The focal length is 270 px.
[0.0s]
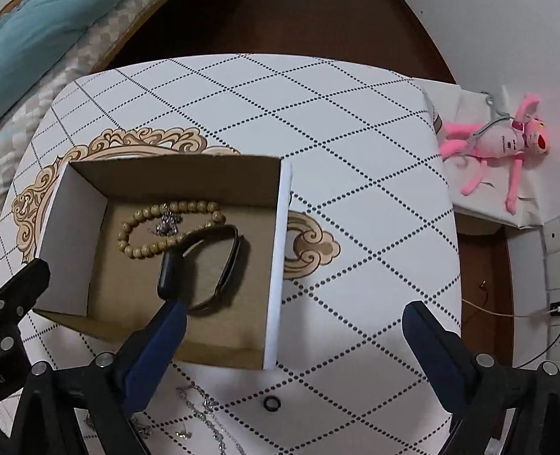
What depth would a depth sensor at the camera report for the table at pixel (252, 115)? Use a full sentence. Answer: The table at pixel (252, 115) lies at roughly 10.0 inches from the camera.
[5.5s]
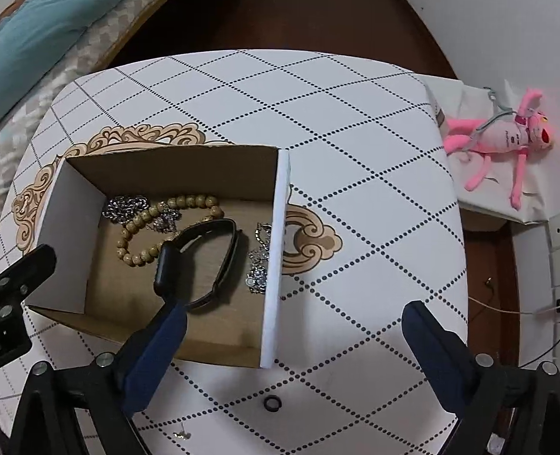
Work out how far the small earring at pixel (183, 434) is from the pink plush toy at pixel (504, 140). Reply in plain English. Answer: Straight-line distance, the small earring at pixel (183, 434) to the pink plush toy at pixel (504, 140): 31.0 inches.
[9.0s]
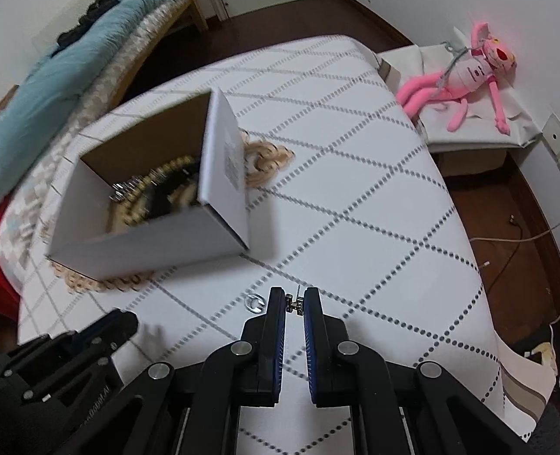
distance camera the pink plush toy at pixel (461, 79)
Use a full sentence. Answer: The camera is separated from the pink plush toy at pixel (461, 79) by 19.1 inches.
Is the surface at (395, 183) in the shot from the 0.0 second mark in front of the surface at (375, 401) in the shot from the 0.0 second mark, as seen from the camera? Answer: no
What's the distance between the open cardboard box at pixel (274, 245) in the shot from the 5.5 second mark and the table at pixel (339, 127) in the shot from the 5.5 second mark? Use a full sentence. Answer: The direct distance between the open cardboard box at pixel (274, 245) in the shot from the 5.5 second mark and the table at pixel (339, 127) in the shot from the 5.5 second mark works out to 6.4 inches.
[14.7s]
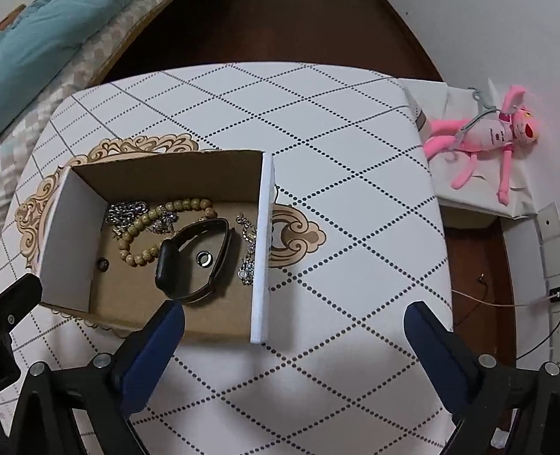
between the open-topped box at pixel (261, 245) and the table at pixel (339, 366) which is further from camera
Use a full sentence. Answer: Between the open-topped box at pixel (261, 245) and the table at pixel (339, 366), the one lying at greater depth is the table.
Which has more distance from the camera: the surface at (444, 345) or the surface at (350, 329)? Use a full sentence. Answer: Given the surface at (350, 329) and the surface at (444, 345), the farther one from the lens is the surface at (350, 329).
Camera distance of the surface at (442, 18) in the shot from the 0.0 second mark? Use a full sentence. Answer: Along the camera's viewing axis, the surface at (442, 18) in the shot from the 0.0 second mark is 30.4 inches out.
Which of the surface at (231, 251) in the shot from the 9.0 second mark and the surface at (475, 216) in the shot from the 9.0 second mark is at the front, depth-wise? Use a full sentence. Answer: Comparing the surface at (231, 251) in the shot from the 9.0 second mark and the surface at (475, 216) in the shot from the 9.0 second mark, the smaller distance from the camera belongs to the surface at (231, 251) in the shot from the 9.0 second mark.
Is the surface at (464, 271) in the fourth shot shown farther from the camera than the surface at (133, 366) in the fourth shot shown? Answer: yes
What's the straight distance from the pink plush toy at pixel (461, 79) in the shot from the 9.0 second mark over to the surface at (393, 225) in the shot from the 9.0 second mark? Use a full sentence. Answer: The Euclidean distance from the pink plush toy at pixel (461, 79) in the shot from the 9.0 second mark to the surface at (393, 225) in the shot from the 9.0 second mark measures 24.0 inches.
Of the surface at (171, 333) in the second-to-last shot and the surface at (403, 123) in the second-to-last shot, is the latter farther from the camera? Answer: yes
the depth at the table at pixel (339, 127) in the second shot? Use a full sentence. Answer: The image puts the table at pixel (339, 127) in the second shot at a depth of 9.4 inches.
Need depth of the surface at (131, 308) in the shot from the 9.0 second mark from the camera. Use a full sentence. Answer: Judging by eye, the surface at (131, 308) in the shot from the 9.0 second mark is 8.1 inches from the camera.
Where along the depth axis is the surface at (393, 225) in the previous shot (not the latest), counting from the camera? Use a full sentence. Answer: The camera's distance to the surface at (393, 225) in the previous shot (not the latest) comes out to 7.1 inches.
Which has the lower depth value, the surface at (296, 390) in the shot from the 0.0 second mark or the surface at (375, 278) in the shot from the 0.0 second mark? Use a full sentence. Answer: Of the surface at (296, 390) in the shot from the 0.0 second mark and the surface at (375, 278) in the shot from the 0.0 second mark, the camera is closer to the surface at (296, 390) in the shot from the 0.0 second mark.
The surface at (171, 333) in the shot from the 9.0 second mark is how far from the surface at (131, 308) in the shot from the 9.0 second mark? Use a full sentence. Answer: Between the surface at (131, 308) in the shot from the 9.0 second mark and the surface at (171, 333) in the shot from the 9.0 second mark, the distance is 2.1 inches.
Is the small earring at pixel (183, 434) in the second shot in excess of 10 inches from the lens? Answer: no
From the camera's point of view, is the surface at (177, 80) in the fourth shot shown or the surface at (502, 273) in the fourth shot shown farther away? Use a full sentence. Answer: Of the surface at (502, 273) in the fourth shot shown and the surface at (177, 80) in the fourth shot shown, the one sitting further away is the surface at (502, 273) in the fourth shot shown.
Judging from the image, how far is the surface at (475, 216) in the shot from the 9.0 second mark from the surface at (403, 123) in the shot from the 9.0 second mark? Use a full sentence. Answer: Measured in 3D, the distance from the surface at (475, 216) in the shot from the 9.0 second mark to the surface at (403, 123) in the shot from the 9.0 second mark is 21.2 inches.
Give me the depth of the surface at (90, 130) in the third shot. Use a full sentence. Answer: The distance from the camera to the surface at (90, 130) in the third shot is 15.4 inches.
